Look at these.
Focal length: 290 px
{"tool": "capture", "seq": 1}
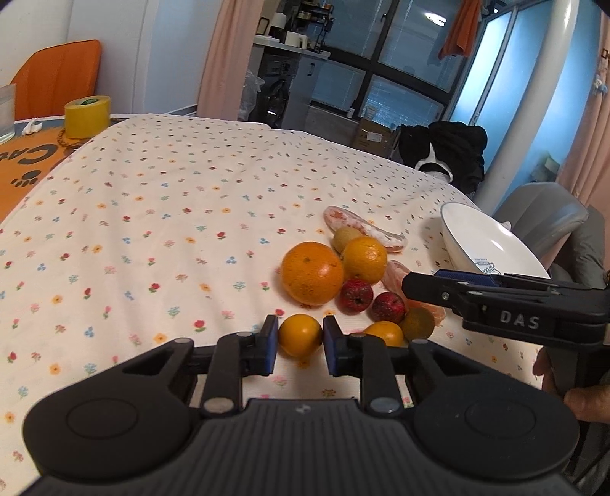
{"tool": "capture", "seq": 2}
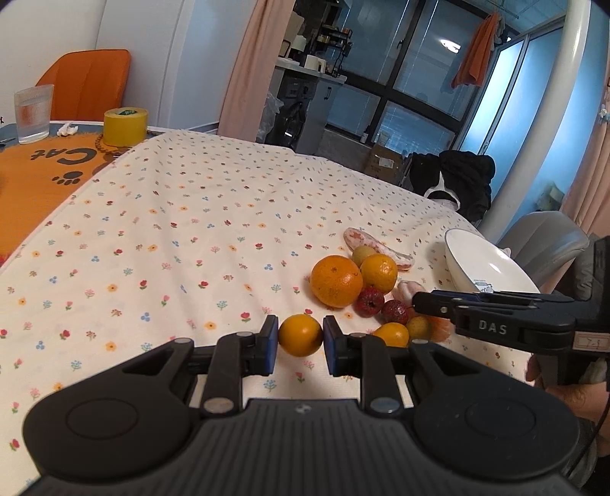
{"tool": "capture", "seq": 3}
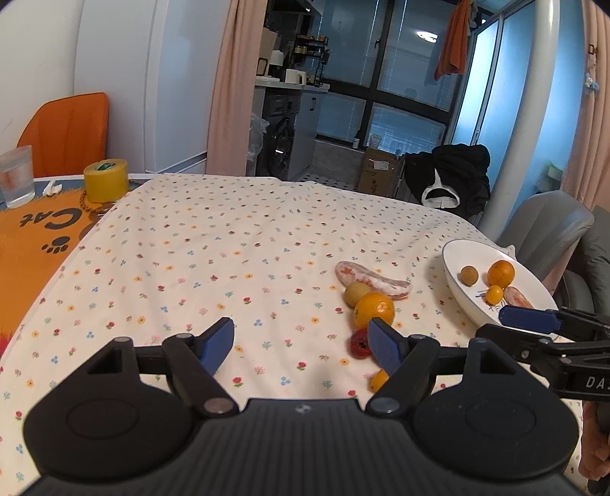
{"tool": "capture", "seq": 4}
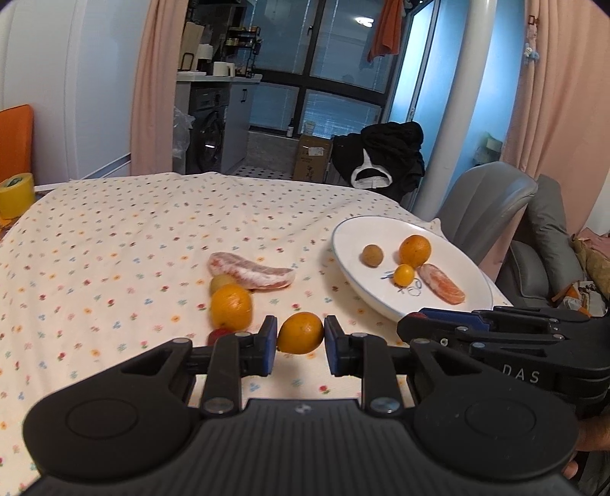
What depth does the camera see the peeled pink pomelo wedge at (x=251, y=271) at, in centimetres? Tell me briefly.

Approximately 26.2 centimetres.

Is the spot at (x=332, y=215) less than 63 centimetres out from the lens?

yes

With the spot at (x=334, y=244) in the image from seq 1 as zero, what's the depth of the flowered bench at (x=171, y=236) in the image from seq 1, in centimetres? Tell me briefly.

Just about -4.2 centimetres.

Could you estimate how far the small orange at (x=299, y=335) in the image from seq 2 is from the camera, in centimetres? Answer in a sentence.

The small orange at (x=299, y=335) in the image from seq 2 sits about 13.7 centimetres away.

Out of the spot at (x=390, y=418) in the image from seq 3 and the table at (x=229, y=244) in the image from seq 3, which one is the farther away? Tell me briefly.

Farther: the table at (x=229, y=244) in the image from seq 3

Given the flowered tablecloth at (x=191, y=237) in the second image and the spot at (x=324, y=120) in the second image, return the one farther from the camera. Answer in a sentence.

That would be the spot at (x=324, y=120) in the second image.

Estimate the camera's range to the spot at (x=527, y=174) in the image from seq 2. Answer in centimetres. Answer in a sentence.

It's about 98.2 centimetres away.

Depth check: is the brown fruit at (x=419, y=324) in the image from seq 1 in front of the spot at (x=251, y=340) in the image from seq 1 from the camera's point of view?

no

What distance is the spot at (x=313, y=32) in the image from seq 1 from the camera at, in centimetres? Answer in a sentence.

I'd estimate 206.5 centimetres.

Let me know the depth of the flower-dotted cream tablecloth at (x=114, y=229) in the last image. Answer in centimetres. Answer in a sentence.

I'd estimate 30.1 centimetres.

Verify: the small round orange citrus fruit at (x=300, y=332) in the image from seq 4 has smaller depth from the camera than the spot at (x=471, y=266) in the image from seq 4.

yes

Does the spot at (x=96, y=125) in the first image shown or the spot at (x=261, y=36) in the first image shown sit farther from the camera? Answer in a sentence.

The spot at (x=261, y=36) in the first image shown is the more distant one.

